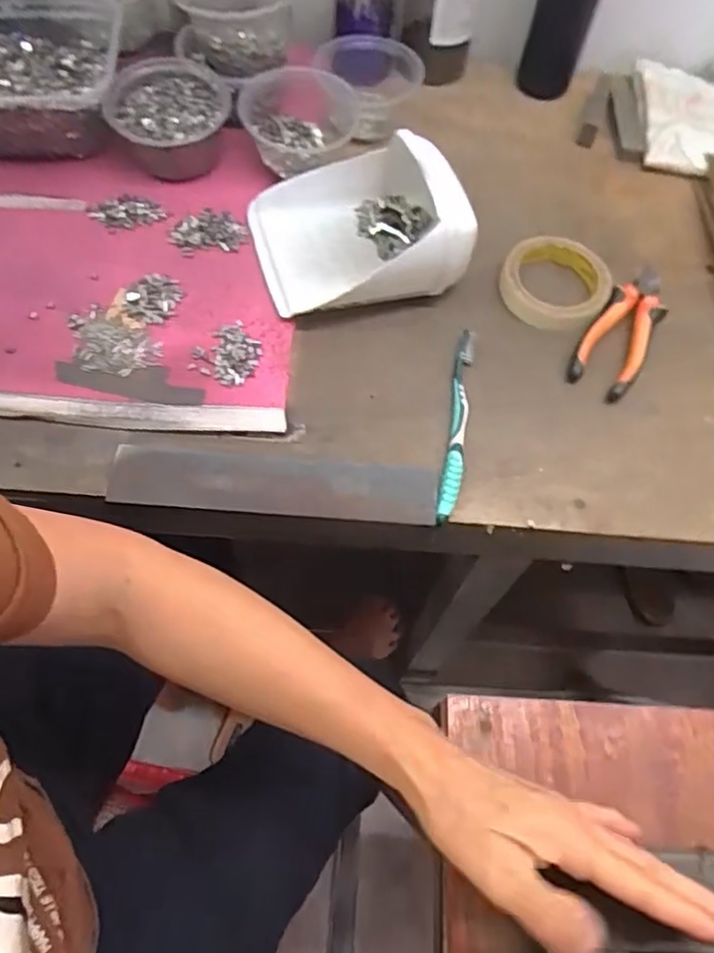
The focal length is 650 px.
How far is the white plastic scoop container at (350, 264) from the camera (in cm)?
57.0
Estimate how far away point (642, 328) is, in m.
0.569
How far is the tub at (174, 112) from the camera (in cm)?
64.6
